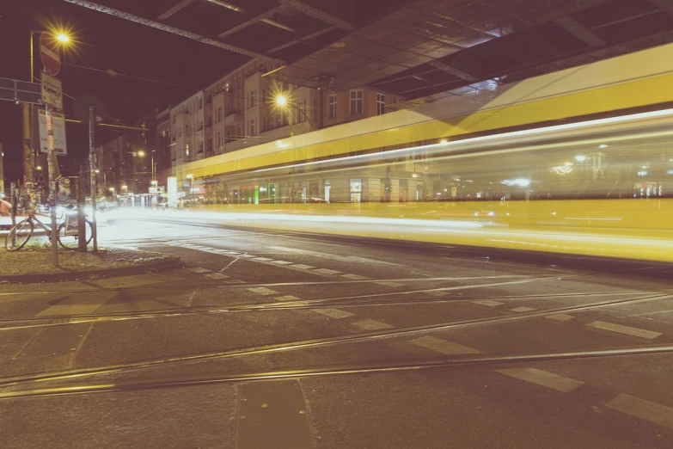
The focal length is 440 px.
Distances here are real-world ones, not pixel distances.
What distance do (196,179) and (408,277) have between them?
69.1ft

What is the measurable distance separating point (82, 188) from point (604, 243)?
11975 millimetres

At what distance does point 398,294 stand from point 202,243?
990cm

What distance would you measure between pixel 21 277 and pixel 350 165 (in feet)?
32.2

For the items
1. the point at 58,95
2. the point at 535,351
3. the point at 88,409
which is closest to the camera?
the point at 88,409

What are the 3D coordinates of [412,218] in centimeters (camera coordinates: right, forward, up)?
(233, 1339, 20)

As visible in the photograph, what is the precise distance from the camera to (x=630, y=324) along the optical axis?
5.32 meters

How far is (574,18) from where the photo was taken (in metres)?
12.5

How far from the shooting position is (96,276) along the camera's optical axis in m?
8.49

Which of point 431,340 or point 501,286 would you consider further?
point 501,286

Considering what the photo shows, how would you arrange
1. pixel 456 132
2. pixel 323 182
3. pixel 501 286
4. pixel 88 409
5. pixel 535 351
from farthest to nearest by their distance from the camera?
1. pixel 323 182
2. pixel 456 132
3. pixel 501 286
4. pixel 535 351
5. pixel 88 409

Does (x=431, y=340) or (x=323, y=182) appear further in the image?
(x=323, y=182)

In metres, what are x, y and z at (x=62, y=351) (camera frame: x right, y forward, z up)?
(-2.72, 4.36, -1.26)

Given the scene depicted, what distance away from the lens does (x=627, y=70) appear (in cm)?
857

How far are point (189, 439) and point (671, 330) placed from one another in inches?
210

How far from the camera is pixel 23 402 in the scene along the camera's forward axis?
3.29m

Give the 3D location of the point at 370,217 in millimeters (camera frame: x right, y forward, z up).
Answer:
(1151, 15086, 251)

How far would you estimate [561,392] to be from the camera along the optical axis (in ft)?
11.2

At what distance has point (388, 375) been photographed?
12.5ft

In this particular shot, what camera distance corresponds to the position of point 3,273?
811 centimetres

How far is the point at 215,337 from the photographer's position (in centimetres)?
481

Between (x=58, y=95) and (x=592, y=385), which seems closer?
(x=592, y=385)

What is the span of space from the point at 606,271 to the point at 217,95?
152 feet
